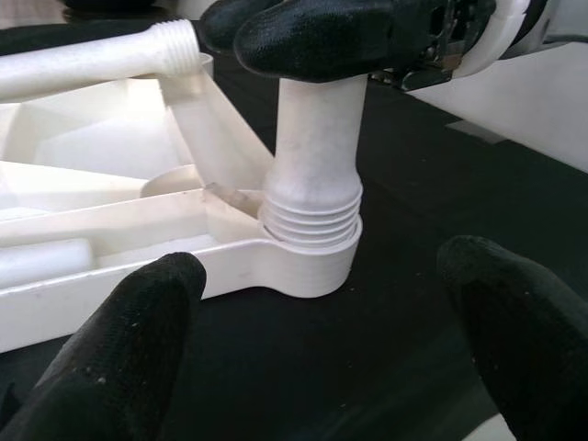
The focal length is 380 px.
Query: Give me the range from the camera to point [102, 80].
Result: The depth of point [102, 80] is 14.2 in.
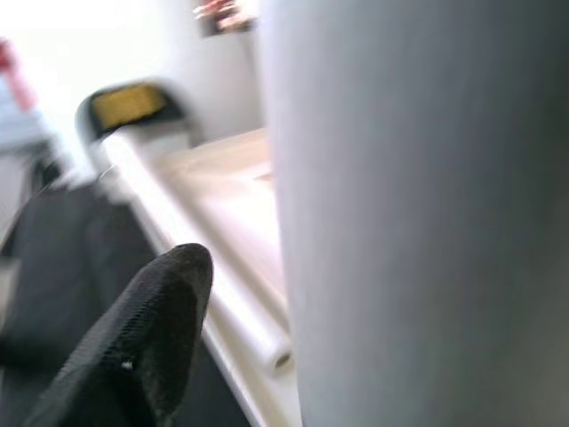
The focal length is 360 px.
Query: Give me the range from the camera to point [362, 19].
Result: The depth of point [362, 19] is 3.2 in.
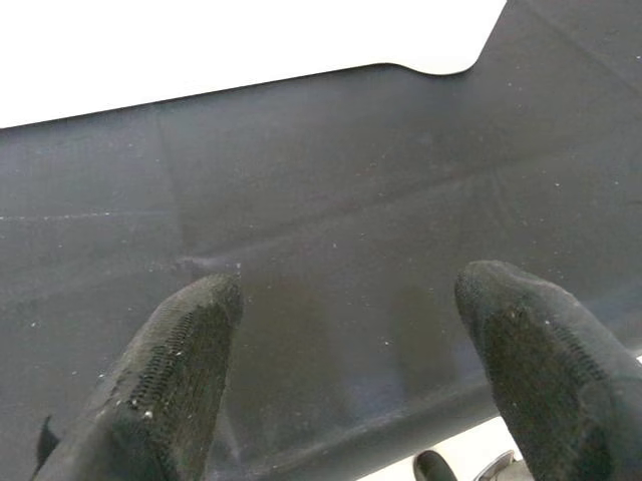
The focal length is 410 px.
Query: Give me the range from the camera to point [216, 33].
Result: The depth of point [216, 33] is 7.4 in.
